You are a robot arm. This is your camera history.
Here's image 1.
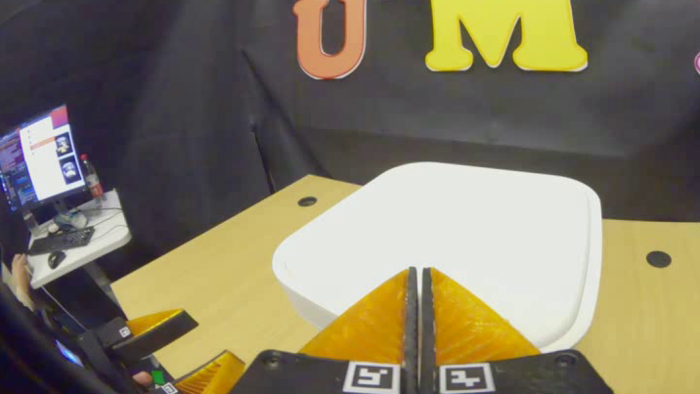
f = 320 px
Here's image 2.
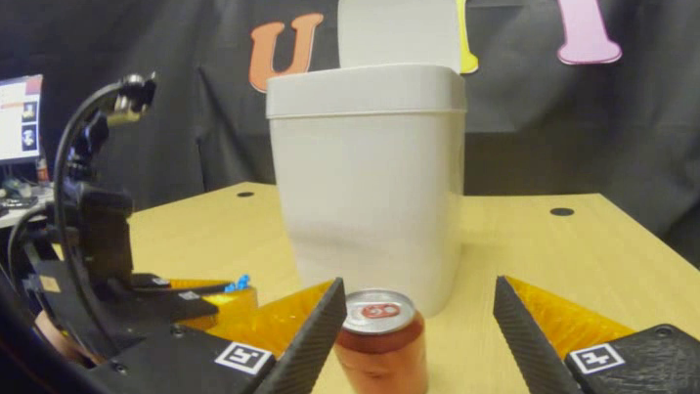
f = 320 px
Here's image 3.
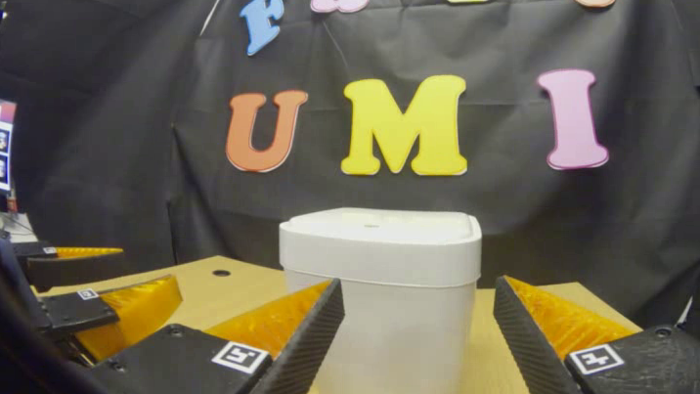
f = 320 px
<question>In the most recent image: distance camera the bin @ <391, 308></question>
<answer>Close to 265 mm.</answer>
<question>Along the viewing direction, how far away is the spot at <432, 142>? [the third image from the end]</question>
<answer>About 702 mm.</answer>
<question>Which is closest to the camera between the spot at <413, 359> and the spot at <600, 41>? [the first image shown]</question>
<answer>Going with the spot at <413, 359>.</answer>
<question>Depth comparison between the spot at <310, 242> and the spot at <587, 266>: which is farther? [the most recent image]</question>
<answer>My answer is the spot at <587, 266>.</answer>
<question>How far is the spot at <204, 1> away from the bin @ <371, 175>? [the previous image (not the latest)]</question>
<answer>The distance is about 1404 mm.</answer>
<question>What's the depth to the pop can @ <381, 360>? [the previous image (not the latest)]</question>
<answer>Around 167 mm.</answer>
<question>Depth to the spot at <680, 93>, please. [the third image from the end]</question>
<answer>Somewhere near 266 mm.</answer>
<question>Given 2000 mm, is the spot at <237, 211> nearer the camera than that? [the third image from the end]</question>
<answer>yep</answer>
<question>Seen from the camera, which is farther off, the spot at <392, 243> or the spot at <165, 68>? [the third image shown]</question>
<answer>The spot at <165, 68> sits farther back.</answer>
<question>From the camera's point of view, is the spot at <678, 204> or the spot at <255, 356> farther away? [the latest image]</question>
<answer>That would be the spot at <678, 204>.</answer>
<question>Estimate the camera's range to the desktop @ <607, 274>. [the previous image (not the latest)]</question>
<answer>305 mm.</answer>
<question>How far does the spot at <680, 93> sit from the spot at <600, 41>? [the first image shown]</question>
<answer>I get 187 mm.</answer>
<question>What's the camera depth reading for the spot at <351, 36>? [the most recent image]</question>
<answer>Its depth is about 861 mm.</answer>
